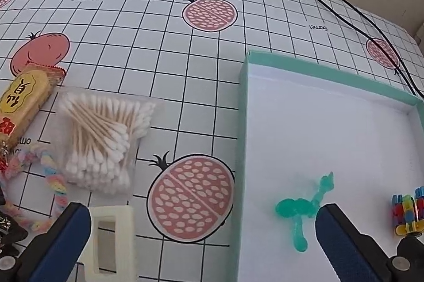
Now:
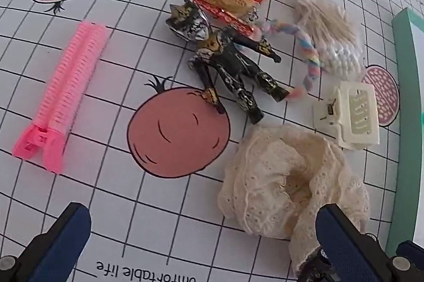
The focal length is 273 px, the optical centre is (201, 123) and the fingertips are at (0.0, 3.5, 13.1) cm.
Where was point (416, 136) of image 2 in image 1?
[234, 255]
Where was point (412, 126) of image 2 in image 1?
[235, 237]
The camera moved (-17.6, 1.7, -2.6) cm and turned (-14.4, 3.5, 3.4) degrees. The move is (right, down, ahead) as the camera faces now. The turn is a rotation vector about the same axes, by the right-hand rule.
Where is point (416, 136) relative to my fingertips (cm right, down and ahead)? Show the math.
Same point in image 1: (234, 255)
Lens distortion: too large to triangulate
Depth: about 21.9 cm
Right of the camera: about 22.4 cm
Down from the camera: about 1.3 cm
Offset = (right, down, depth) - fingertips = (22.4, 1.3, 21.9) - (0.0, 3.5, 13.1) = (22.4, -2.2, 8.8) cm
Between the fingers? no
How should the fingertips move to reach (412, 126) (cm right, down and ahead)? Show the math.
Same point in image 1: (235, 237)
Lens distortion: too large to triangulate
Depth: about 22.7 cm
Right of the camera: about 22.5 cm
Down from the camera: about 0.3 cm
Offset = (right, down, depth) - fingertips = (22.5, 0.3, 22.7) - (0.0, 3.5, 13.1) = (22.5, -3.2, 9.6) cm
Between the fingers? no
